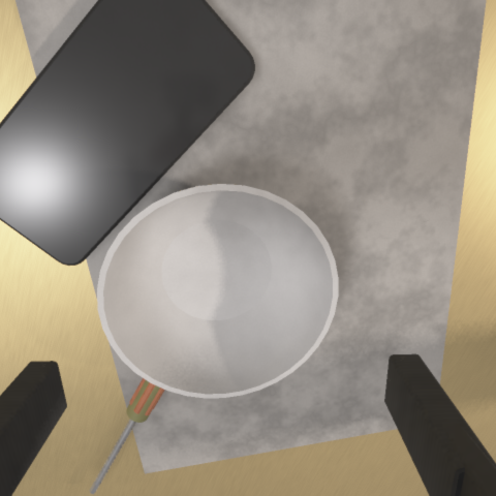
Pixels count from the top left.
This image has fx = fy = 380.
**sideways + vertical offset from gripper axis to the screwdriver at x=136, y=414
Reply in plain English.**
Go 63 mm left and 107 mm down.

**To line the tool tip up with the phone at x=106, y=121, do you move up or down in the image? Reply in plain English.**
Up, in its own frame.

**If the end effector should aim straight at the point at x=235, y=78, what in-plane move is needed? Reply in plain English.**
0 mm right and 92 mm up should do it.

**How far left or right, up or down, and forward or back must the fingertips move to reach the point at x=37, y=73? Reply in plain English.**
Estimate: 94 mm left, 94 mm up and 105 mm forward.

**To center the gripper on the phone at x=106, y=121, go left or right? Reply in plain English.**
Left, as far as I can tell.

